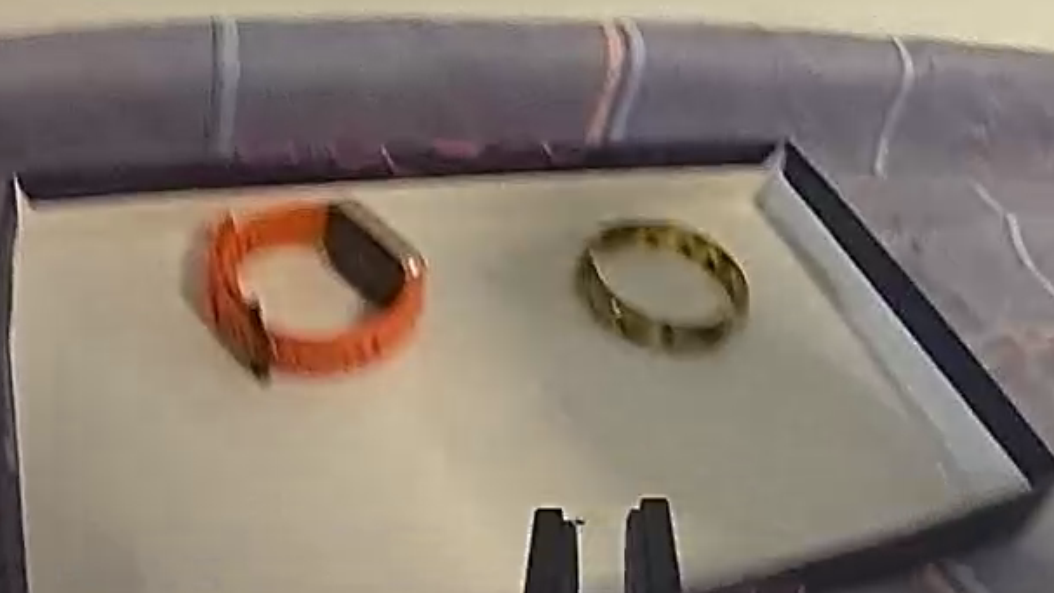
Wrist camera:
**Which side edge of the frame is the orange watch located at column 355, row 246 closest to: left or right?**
left

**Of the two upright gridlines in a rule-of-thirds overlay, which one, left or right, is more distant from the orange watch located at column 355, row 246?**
right

